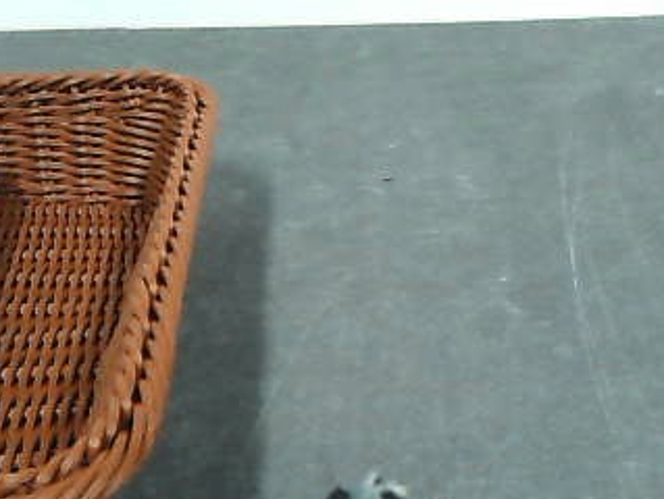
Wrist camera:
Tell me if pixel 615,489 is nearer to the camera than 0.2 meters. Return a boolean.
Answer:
False
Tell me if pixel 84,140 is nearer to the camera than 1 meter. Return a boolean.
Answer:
True
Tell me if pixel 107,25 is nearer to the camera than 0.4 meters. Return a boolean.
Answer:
False
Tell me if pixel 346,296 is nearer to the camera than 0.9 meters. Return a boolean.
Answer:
True
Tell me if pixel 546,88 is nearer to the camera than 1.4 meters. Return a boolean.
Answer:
True
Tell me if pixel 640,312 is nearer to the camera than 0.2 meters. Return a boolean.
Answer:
False
